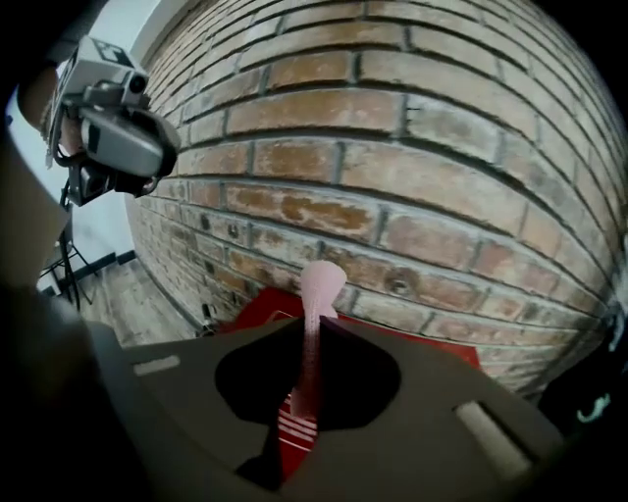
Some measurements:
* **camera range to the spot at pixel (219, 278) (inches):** 12.4
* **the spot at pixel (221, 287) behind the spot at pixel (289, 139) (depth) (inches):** 6.8
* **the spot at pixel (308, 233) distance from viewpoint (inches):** 7.5
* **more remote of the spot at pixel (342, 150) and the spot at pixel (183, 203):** spot at pixel (183, 203)
